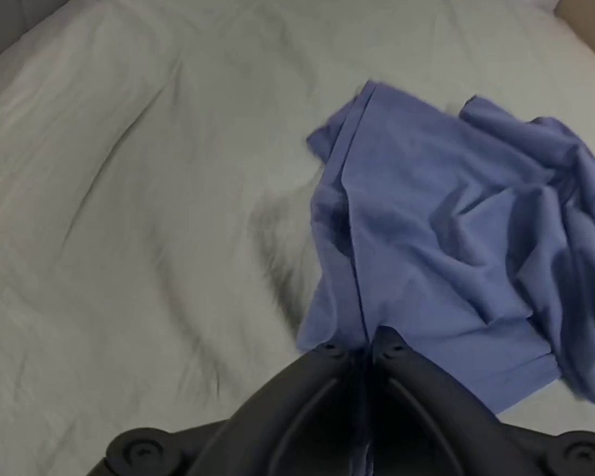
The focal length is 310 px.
Q: What's the camera's distance to the shirt at (492, 230) in cm? Digits only.
A: 19.1
Q: Distance of the surface at (279, 170) from the lens in cm? Digits only.
A: 22.7
Q: Kindly provide the distance between the shirt at (492, 230) and the surface at (279, 170). Use cm. Digits only.
A: 16.4
Q: Find which of the surface at (463, 300) and the surface at (200, 39) lies farther from the camera.
A: surface at (200, 39)
Q: quick q: the surface at (220, 27) farther from cam than the surface at (371, 82)? Reply YES or NO.
A: YES.
